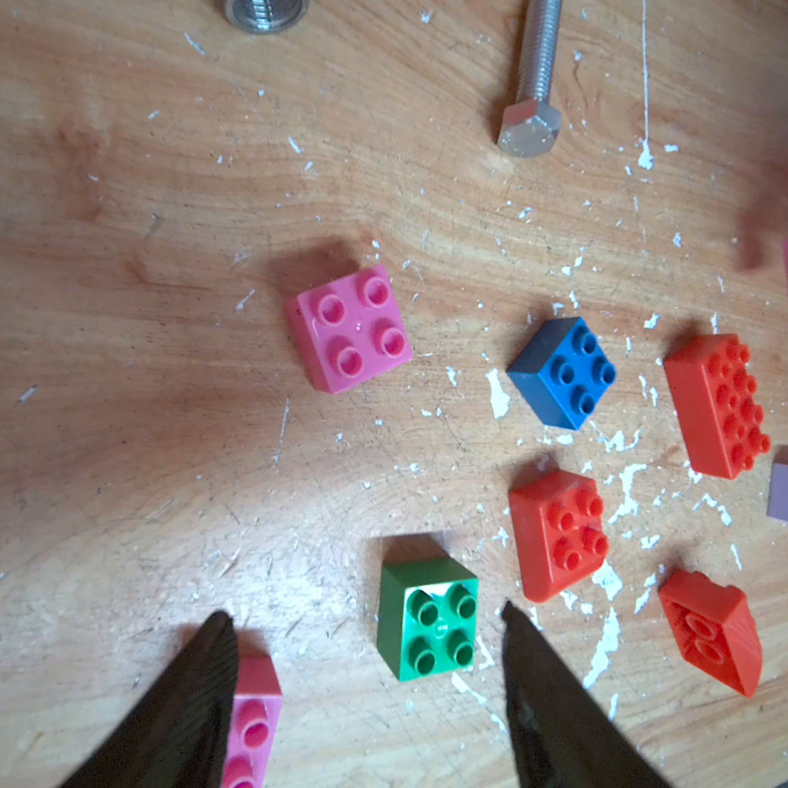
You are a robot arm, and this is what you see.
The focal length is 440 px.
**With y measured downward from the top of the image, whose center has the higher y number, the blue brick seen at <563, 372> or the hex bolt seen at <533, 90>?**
the blue brick

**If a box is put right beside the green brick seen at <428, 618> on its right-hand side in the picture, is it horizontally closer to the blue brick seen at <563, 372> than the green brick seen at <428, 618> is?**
yes

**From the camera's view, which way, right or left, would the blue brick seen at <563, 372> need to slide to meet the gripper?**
left

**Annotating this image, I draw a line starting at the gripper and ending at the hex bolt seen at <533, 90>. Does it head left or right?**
right

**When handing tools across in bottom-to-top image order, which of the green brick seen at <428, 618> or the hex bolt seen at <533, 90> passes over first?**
the green brick

